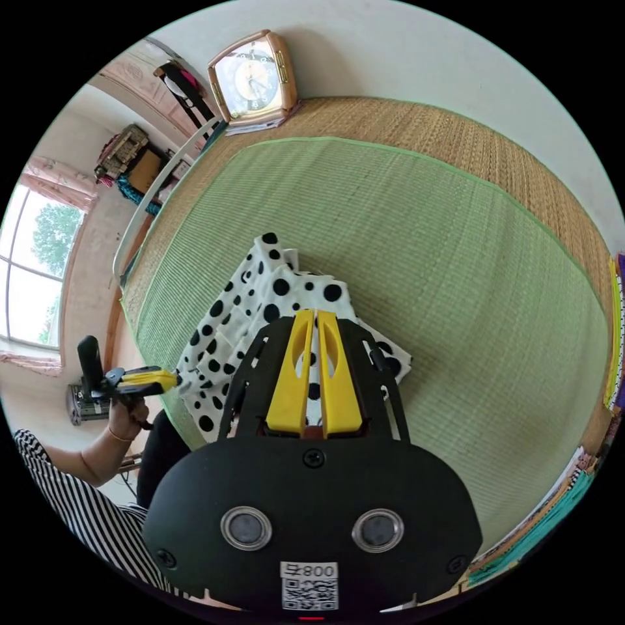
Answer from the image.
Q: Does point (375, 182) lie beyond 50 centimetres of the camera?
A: No
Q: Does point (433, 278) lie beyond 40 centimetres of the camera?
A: No
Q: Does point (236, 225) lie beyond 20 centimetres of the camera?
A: Yes
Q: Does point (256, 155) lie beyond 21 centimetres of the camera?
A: Yes
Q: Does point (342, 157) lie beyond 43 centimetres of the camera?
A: No
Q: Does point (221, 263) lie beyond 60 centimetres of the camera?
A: No
